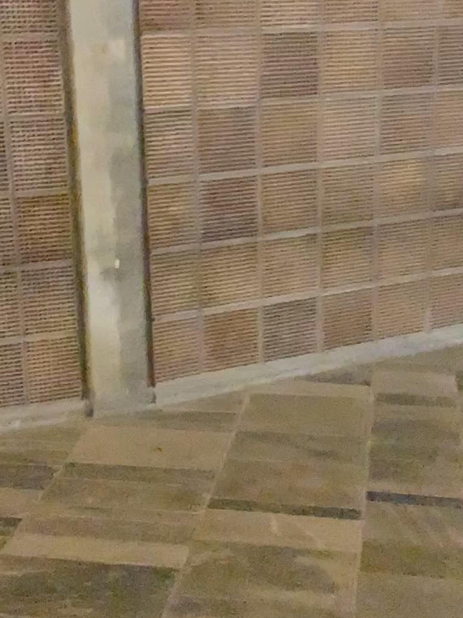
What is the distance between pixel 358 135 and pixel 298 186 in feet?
1.01

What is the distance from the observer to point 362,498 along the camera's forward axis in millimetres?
2907

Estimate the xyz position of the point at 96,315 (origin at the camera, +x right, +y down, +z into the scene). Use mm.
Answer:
(-468, 19, 3416)

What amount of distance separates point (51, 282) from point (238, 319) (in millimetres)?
741

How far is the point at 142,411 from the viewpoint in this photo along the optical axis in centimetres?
354

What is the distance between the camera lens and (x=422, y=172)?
383cm

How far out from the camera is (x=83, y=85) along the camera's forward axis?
316 cm

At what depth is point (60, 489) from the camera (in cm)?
300

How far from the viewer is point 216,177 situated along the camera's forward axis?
11.4 feet

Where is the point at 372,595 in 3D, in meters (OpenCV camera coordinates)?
(0.35, 0.70, 2.47)

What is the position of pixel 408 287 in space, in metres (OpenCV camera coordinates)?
(0.72, -0.09, 3.97)

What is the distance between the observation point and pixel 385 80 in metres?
3.65

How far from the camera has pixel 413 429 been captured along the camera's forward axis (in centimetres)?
333

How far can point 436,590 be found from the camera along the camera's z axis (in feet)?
8.13
